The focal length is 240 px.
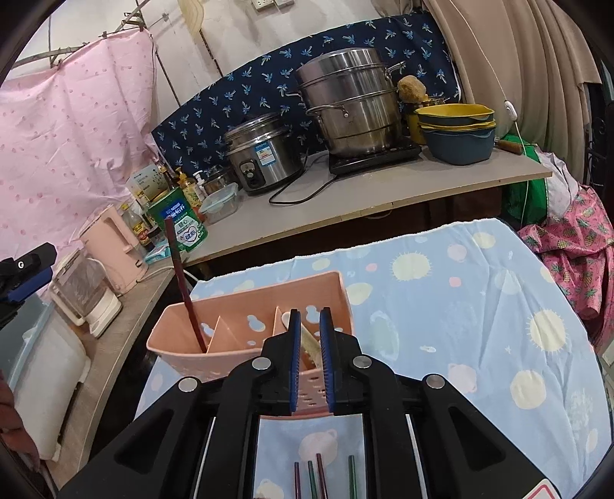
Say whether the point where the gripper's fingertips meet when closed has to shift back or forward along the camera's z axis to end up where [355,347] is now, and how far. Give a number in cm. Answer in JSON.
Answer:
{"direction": "back", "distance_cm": 4.4}

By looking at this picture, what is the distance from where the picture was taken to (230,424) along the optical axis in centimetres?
4.7

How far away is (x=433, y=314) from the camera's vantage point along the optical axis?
26.7 cm

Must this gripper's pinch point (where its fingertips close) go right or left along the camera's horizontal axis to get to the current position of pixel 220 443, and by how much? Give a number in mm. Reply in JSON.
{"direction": "left", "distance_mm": 22}

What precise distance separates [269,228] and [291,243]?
0.068 metres

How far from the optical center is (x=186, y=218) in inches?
25.05

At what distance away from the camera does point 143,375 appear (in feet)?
1.640

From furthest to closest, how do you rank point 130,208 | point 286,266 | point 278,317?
point 130,208 → point 286,266 → point 278,317

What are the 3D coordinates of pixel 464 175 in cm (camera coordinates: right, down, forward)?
(37.2, -19.7, 45.6)

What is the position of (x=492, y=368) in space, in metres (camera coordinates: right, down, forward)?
(0.198, 0.119, 0.178)

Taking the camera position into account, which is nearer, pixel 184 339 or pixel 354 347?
pixel 354 347

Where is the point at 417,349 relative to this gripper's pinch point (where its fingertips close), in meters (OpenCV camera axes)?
(0.124, 0.069, 0.110)

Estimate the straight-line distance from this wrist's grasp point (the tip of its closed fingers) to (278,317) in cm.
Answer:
7.6

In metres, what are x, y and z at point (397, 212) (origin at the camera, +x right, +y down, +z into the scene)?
(0.230, -0.118, 0.580)

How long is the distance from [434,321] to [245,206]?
69.2cm

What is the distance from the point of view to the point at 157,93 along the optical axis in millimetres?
859

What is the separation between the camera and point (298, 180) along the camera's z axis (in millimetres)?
789

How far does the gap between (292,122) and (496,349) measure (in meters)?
1.029

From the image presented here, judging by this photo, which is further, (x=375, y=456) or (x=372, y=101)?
(x=372, y=101)

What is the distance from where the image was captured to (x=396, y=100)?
1.824 feet

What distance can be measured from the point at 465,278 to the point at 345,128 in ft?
1.638

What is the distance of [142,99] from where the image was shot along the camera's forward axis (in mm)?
767

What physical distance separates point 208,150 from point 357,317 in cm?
108.3

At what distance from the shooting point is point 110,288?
1.801 feet

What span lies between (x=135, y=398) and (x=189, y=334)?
2.023 ft

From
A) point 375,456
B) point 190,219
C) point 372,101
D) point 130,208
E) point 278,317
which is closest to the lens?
point 375,456
